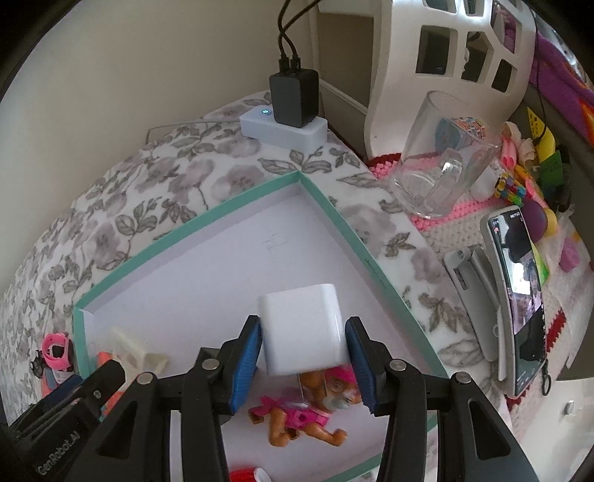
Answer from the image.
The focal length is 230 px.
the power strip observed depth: 24 cm
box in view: True
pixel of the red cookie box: No red cookie box in view
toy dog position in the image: (308, 412)
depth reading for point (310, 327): 11 cm
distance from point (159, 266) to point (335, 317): 18 cm
